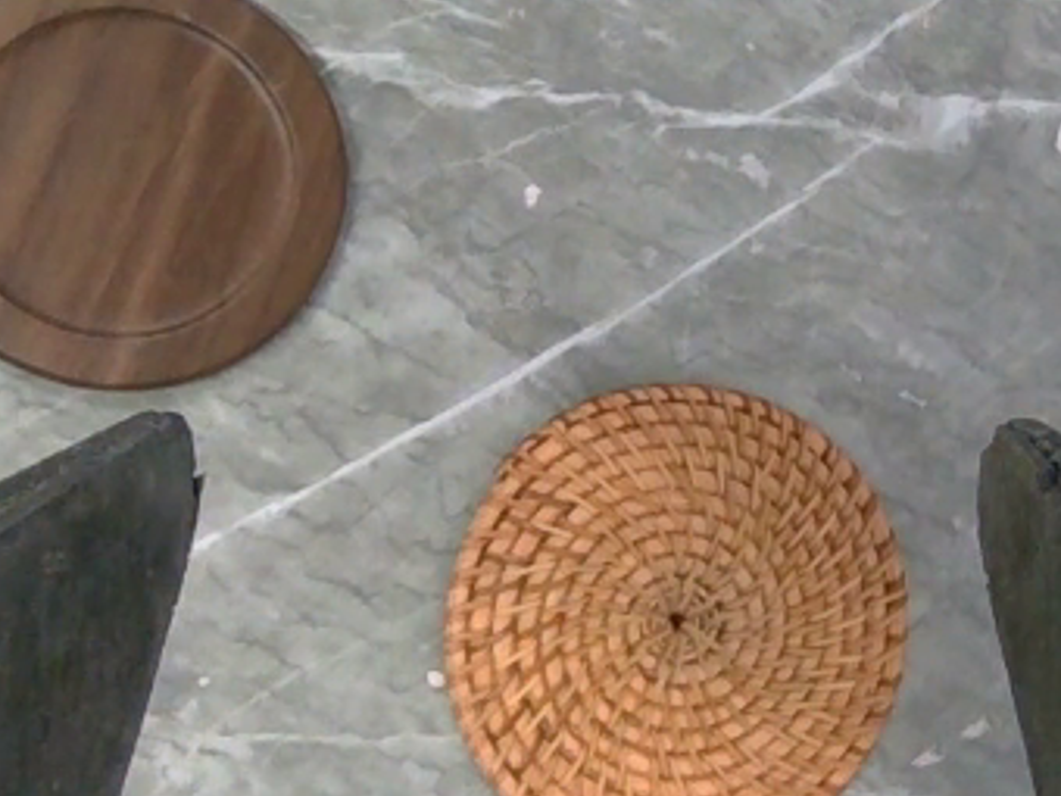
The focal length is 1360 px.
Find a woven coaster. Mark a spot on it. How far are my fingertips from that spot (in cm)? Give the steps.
Where the fingertips would meet: pixel (583, 448), depth ≈ 14.9 cm
Woven coaster: pixel (681, 579), depth ≈ 30.3 cm
Forward = object depth - fingertip depth = 30.3 - 14.9 = 15.4 cm
Right of the fingertips ≈ 1.6 cm
Down from the fingertips ≈ 4.9 cm
Straight-line distance = √(forward² + right² + down²) = √(15.4² + 1.6² + 4.9²) = 16.2 cm
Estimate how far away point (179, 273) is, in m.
0.28
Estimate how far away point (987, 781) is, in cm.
32.1
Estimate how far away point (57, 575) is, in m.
0.12
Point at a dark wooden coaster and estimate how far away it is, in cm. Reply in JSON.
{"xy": [120, 142], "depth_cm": 28.3}
